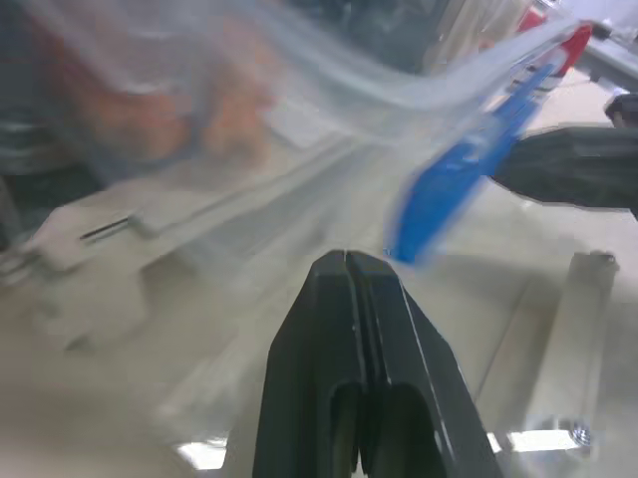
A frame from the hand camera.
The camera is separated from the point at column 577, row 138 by 0.146 m.
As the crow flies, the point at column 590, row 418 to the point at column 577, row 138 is 0.105 m.
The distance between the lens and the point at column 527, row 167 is 0.148 m.
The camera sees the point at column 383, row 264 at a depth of 0.080 m.
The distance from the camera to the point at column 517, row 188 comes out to 0.153 m.
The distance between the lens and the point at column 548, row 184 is 0.149 m.
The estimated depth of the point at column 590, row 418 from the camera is 0.143 m.
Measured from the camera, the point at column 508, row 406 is 0.140 m away.
